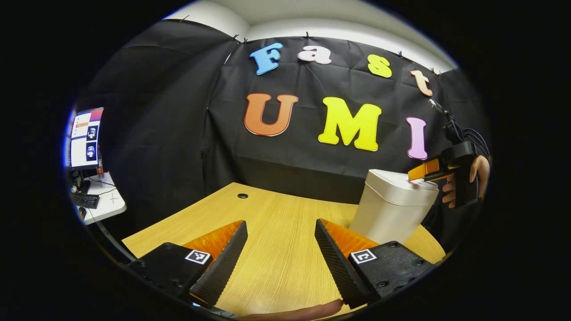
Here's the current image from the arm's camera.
1. Quick one: depth of the garbage bin? Tell me briefly.
236 millimetres from the camera.
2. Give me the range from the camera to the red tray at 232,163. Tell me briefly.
I can't find the red tray in this picture.
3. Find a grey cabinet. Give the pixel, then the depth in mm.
I can't see the grey cabinet here.
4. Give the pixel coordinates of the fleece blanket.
I don't see any fleece blanket in this image.
